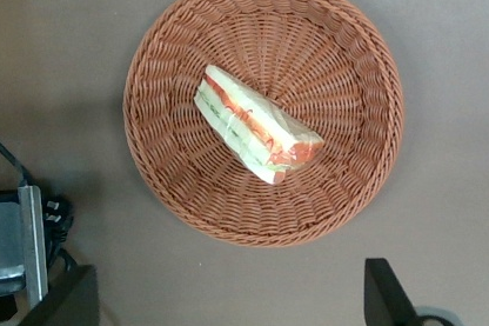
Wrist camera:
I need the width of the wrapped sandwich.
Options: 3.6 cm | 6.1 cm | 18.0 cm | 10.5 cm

6.1 cm

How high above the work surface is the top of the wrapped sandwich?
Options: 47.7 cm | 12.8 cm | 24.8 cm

12.8 cm

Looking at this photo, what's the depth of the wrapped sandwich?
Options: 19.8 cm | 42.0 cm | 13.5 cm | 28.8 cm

42.0 cm

